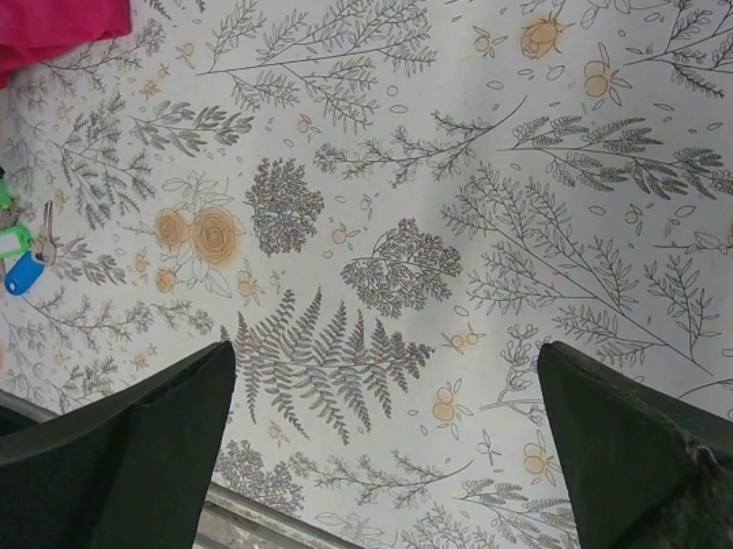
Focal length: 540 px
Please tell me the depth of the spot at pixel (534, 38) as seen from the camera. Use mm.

Along the camera's viewing axis, the spot at pixel (534, 38) is 271 millimetres out.

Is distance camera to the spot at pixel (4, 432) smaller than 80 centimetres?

yep

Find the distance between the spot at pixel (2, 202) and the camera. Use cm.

The distance between the lens and the spot at pixel (2, 202) is 47.0 centimetres.

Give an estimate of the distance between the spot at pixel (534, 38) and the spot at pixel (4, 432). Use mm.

A straight line from the spot at pixel (534, 38) to the spot at pixel (4, 432) would be 534 millimetres long.

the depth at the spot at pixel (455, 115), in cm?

The estimated depth of the spot at pixel (455, 115) from the camera is 29.2 centimetres.

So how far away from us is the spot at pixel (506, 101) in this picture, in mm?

Measured from the camera, the spot at pixel (506, 101) is 280 millimetres away.

